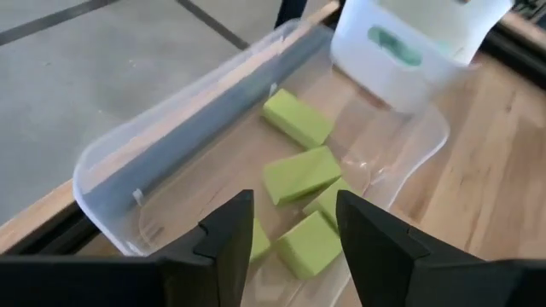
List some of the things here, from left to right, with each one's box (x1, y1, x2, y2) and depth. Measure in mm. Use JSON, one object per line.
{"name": "clear plastic bin", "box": [73, 21, 449, 306], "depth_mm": 188}
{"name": "green block", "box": [263, 90, 334, 149], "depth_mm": 237}
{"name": "green block", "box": [264, 146, 341, 206], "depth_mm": 206}
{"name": "green block", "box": [276, 211, 342, 279], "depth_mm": 172}
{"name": "white plastic basket", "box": [332, 0, 511, 113], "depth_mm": 248}

